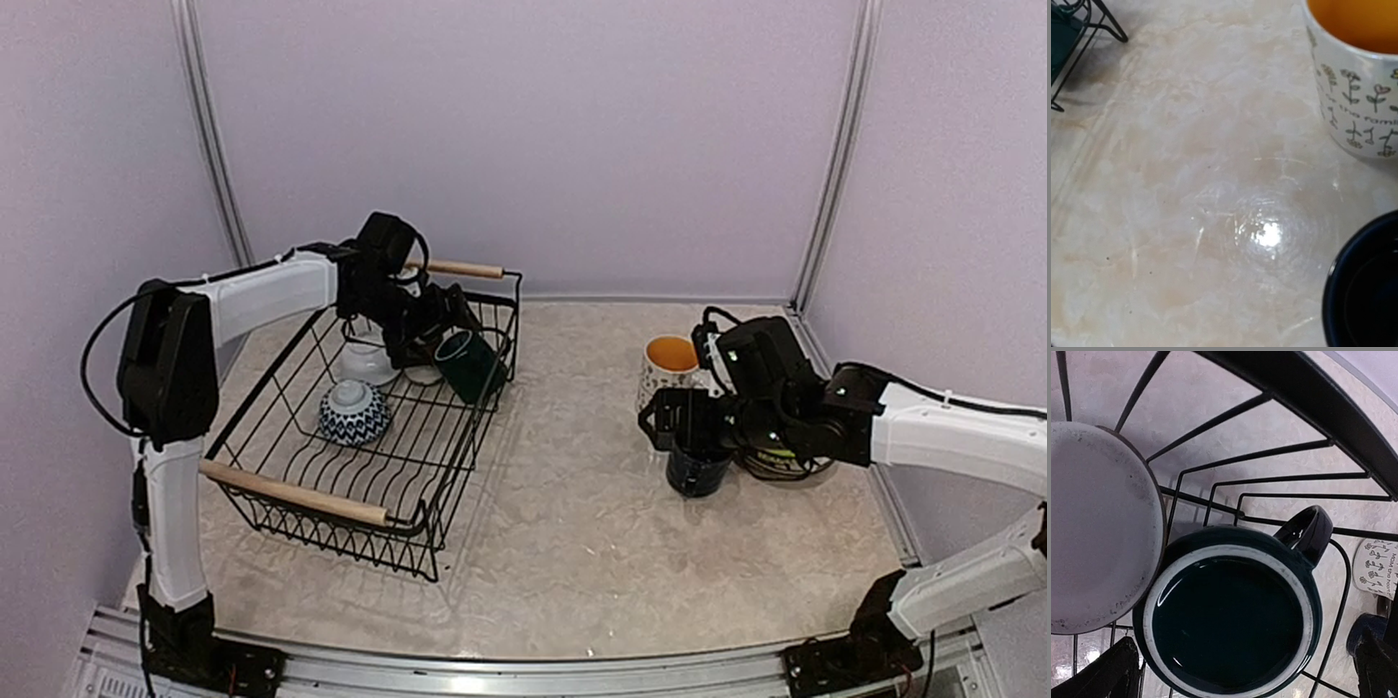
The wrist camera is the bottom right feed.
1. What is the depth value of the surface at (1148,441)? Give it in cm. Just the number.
17.8
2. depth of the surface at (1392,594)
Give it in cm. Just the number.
28.9
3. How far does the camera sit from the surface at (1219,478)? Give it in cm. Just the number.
21.3
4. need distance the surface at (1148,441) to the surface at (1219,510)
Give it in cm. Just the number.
8.2
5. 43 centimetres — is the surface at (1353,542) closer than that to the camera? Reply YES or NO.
YES
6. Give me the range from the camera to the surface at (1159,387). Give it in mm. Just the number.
177
